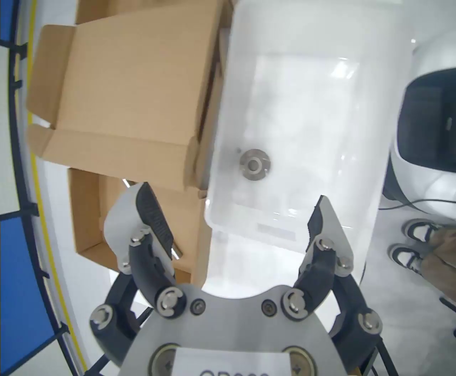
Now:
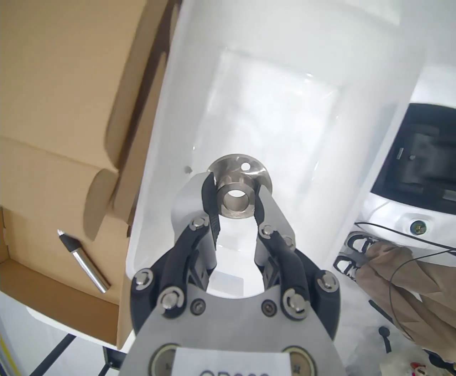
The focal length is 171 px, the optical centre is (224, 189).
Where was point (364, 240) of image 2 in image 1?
[426, 227]
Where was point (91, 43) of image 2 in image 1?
[176, 66]
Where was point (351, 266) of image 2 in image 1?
[414, 258]
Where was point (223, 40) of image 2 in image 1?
[258, 48]
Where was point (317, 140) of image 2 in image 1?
[348, 109]
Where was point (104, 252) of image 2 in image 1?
[177, 227]
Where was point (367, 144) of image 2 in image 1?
[392, 103]
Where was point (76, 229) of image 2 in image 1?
[176, 183]
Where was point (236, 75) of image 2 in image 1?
[270, 71]
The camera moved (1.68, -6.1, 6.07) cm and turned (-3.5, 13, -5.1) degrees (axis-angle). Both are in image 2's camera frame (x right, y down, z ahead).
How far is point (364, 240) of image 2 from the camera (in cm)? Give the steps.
Match in image 1: (426, 227)
Lens distortion: too large to triangulate
Depth by eye ~ 84.9 cm
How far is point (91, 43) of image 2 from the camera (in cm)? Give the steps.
Match in image 1: (176, 66)
Lens distortion: too large to triangulate
Depth by eye ~ 13.3 cm
